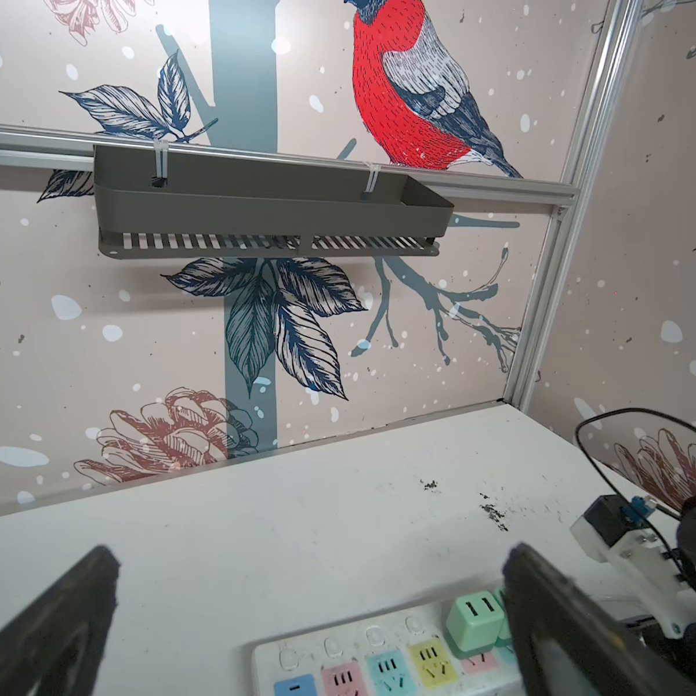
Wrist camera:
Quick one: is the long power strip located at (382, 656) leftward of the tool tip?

No.

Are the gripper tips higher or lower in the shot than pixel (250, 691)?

Higher.

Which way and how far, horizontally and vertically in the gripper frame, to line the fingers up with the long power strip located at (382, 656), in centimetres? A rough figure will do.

Right 7 centimetres; down 31 centimetres.

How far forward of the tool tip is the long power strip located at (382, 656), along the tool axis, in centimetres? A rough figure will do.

About 13 centimetres.

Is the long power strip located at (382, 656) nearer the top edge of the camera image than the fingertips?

No.

